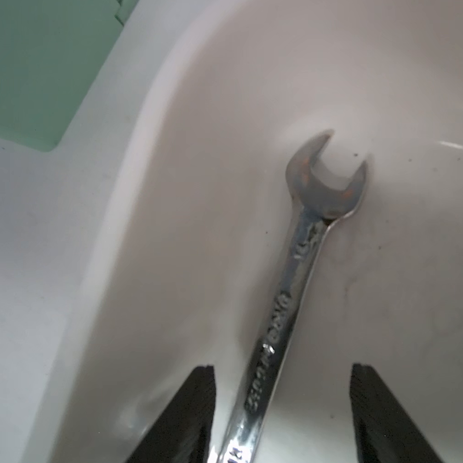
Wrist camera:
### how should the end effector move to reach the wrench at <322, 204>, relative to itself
right: 1.6 centimetres / up: 3.7 centimetres / forward: 4.1 centimetres

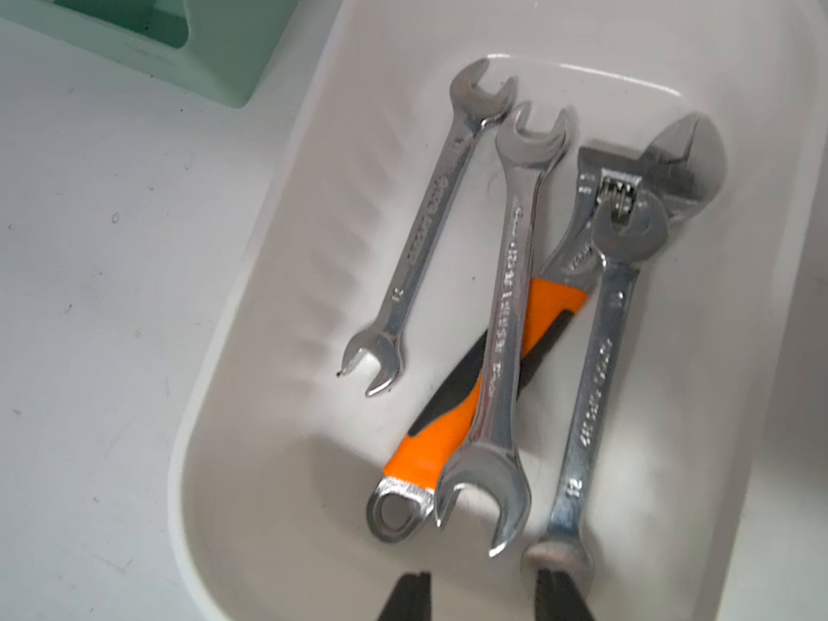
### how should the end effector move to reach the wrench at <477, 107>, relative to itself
right: 0.0 centimetres / up: 6.3 centimetres / forward: 18.5 centimetres

